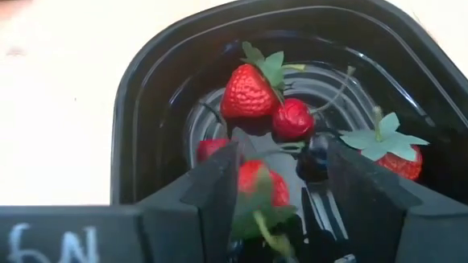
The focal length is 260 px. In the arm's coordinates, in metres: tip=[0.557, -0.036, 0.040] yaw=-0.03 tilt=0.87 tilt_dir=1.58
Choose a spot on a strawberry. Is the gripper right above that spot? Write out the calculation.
Strawberry: pixel (260, 186)
Where the gripper would land: (280, 181)
Error right in the image ≈ -0.010 m
Error up in the image ≈ -0.004 m
Image right, in the arm's axes = (cos(yaw), sin(yaw)) = (cos(-0.03), sin(-0.03)) = (1.000, -0.030)
Image up, in the arm's axes = (-sin(yaw), cos(yaw)) = (0.030, 1.000)
Move = error right × image right + error up × image up = -0.010 × (1.000, -0.030) + (-0.004) × (0.030, 1.000) = (-0.010, -0.004) m
Goal = tip + move = (0.557, -0.036) + (-0.010, -0.004) = (0.547, -0.040) m
Length of the move = √((-0.010)² + (-0.004)²) = 0.011 m
Lined up (within 0.02 m)? 0.011 < 0.02, so yes
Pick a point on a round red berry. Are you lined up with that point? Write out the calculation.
Round red berry: pixel (291, 121)
Where the gripper would land: (280, 181)
Error right in the image ≈ 0.008 m
Error up in the image ≈ 0.031 m
Image right, in the arm's axes = (cos(yaw), sin(yaw)) = (cos(-0.03), sin(-0.03)) = (1.000, -0.030)
Image up, in the arm's axes = (-sin(yaw), cos(yaw)) = (0.030, 1.000)
Move = error right × image right + error up × image up = 0.008 × (1.000, -0.030) + 0.031 × (0.030, 1.000) = (0.009, 0.031) m
Goal = tip + move = (0.557, -0.036) + (0.009, 0.031) = (0.566, -0.005) m
Length of the move = √(0.009² + 0.031²) = 0.032 m
Lined up (within 0.02 m)? 0.032 ≥ 0.02, so no
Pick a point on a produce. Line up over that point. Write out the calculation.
Produce: pixel (246, 93)
Where the gripper would land: (280, 181)
Error right in the image ≈ -0.017 m
Error up in the image ≈ 0.044 m
Image right, in the arm's axes = (cos(yaw), sin(yaw)) = (cos(-0.03), sin(-0.03)) = (1.000, -0.030)
Image up, in the arm's axes = (-sin(yaw), cos(yaw)) = (0.030, 1.000)
Move = error right × image right + error up × image up = -0.017 × (1.000, -0.030) + 0.044 × (0.030, 1.000) = (-0.016, 0.045) m
Goal = tip + move = (0.557, -0.036) + (-0.016, 0.045) = (0.541, 0.009) m
Length of the move = √((-0.016)² + 0.045²) = 0.048 m
Lined up already (within 0.02 m)? 0.048 ≥ 0.02, so no
